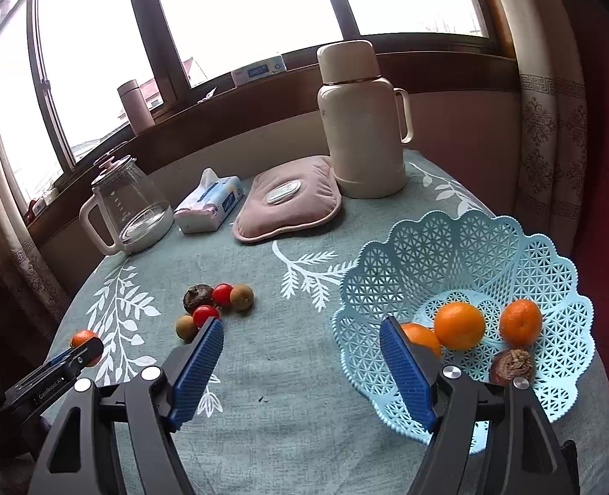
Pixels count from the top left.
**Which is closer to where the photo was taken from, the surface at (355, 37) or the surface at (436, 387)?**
surface at (436, 387)

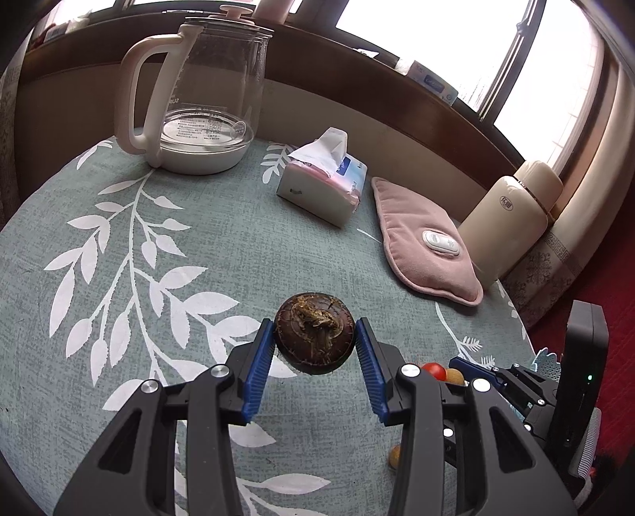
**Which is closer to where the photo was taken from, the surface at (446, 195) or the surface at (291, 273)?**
surface at (291, 273)

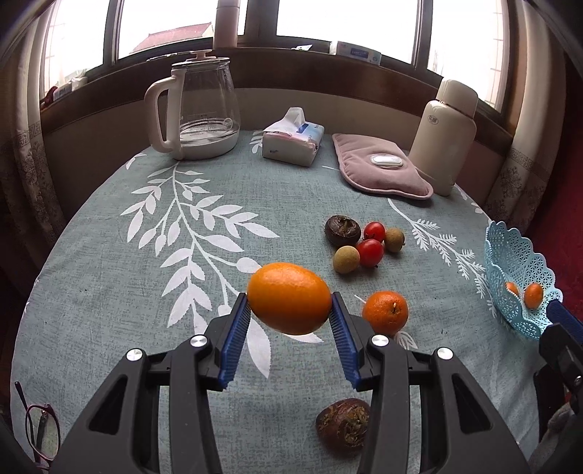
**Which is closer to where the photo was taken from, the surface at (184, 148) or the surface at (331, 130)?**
surface at (184, 148)

